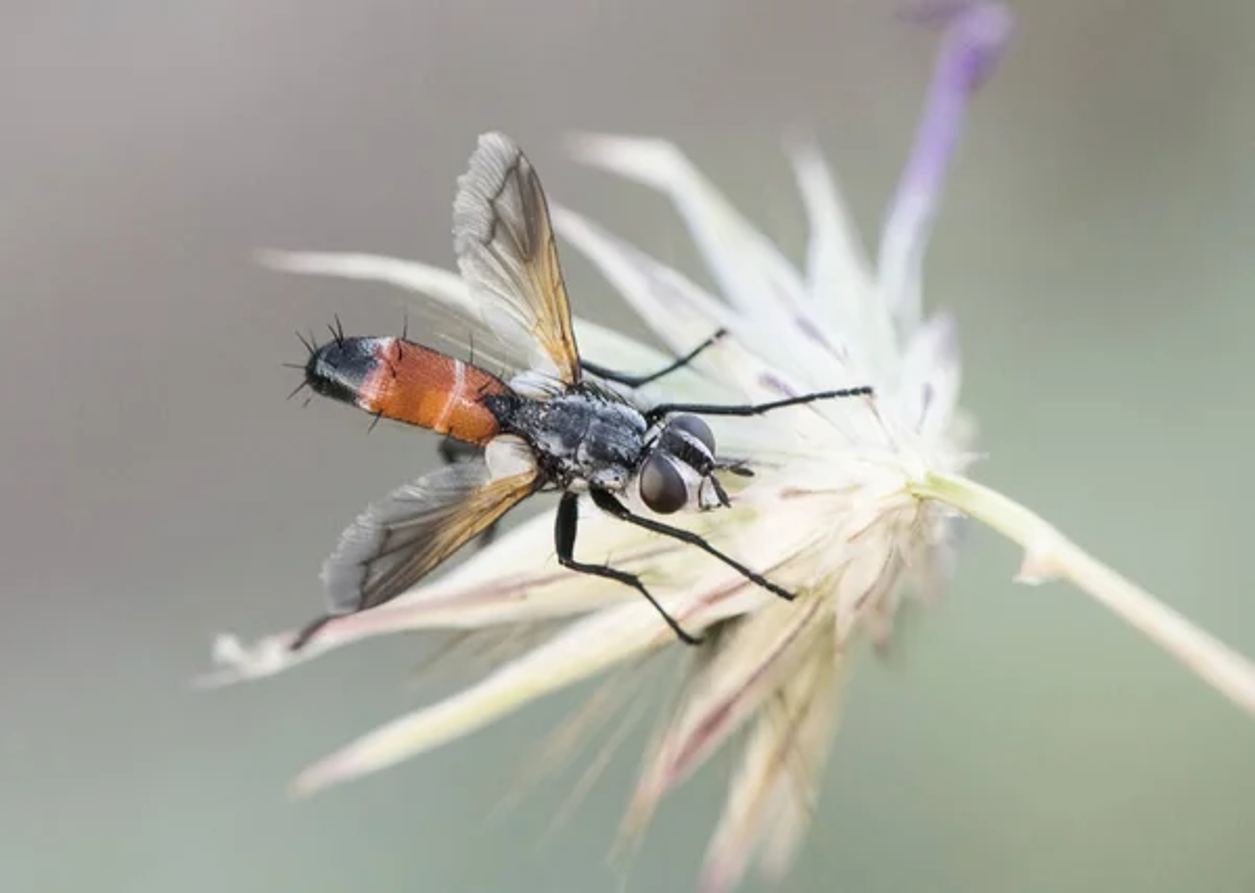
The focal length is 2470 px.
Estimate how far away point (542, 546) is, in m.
0.054
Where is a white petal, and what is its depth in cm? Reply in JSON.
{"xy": [500, 691], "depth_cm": 5.0}
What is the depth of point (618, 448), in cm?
5.4
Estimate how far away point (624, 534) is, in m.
0.054
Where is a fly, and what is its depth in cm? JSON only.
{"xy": [515, 415], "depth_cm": 5.5}
